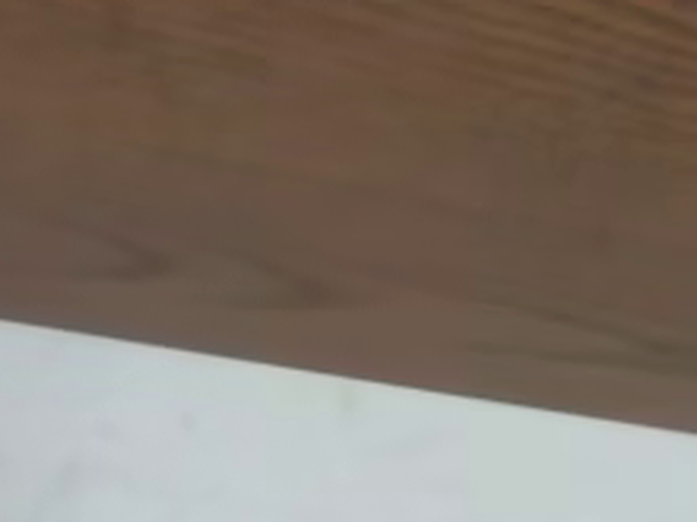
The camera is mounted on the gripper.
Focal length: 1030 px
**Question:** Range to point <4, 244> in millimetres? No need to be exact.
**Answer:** Along the camera's viewing axis, point <4, 244> is 533 mm out.

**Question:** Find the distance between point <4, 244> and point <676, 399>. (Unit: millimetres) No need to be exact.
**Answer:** As the crow flies, point <4, 244> to point <676, 399> is 377 mm.

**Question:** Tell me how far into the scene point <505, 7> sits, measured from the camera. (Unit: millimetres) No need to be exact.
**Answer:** The camera is separated from point <505, 7> by 339 mm.

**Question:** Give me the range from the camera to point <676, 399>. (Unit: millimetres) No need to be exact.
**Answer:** Point <676, 399> is at a depth of 588 mm.

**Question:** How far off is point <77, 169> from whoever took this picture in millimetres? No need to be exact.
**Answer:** Point <77, 169> has a depth from the camera of 465 mm.

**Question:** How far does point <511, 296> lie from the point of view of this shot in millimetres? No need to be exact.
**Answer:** Seen from the camera, point <511, 296> lies at a depth of 506 mm.

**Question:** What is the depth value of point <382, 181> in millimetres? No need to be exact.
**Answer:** In camera coordinates, point <382, 181> has a depth of 438 mm.

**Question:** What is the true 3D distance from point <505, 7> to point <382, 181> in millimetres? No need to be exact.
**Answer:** The 3D distance between point <505, 7> and point <382, 181> comes to 117 mm.

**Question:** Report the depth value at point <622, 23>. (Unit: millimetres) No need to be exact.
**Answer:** The distance between the lens and point <622, 23> is 336 mm.

